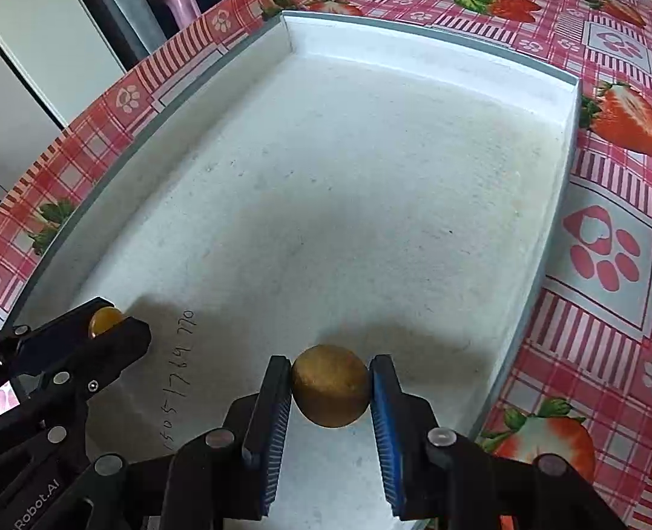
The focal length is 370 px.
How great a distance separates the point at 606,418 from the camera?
109 mm

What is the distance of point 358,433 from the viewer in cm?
12.6

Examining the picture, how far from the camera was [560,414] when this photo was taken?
4.54 inches

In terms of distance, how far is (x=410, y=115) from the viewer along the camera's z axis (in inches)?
7.68

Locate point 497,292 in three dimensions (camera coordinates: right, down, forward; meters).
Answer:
(0.070, 0.011, 0.141)

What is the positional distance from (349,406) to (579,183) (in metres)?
0.162

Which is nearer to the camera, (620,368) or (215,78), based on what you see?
(620,368)

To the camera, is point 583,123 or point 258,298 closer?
point 258,298

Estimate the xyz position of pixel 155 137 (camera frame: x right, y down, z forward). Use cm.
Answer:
(-9.9, -7.4, 19.1)

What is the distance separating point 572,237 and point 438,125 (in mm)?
93

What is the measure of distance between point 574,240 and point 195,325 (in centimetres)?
17.9

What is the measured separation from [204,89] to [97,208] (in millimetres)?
97

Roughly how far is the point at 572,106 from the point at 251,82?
203 millimetres

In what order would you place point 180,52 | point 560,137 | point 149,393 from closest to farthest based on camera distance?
point 149,393
point 560,137
point 180,52

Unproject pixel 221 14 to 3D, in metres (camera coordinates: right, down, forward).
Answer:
(-0.077, -0.187, 0.223)

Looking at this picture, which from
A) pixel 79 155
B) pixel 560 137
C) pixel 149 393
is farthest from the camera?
pixel 79 155

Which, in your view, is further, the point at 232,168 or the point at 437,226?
the point at 232,168

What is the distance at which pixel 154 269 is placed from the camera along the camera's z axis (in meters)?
0.177

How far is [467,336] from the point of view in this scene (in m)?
0.135

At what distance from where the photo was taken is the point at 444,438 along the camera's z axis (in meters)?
0.076

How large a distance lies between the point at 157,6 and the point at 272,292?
1311mm

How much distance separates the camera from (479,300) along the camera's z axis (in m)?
0.141

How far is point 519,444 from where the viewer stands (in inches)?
4.50
